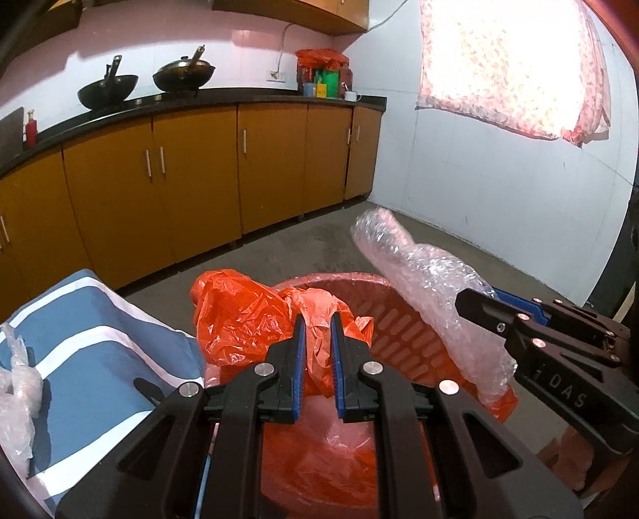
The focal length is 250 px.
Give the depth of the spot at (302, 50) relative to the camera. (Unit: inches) Approximately 54.5 inches.
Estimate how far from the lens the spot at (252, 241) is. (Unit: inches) Approximately 51.7 inches.
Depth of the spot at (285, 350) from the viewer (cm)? Approximately 9.4 centimetres.
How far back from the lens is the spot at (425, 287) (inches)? Approximately 6.0 inches.
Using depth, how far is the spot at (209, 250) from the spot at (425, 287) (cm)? Approximately 114.6 centimetres.
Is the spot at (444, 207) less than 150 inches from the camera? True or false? True.
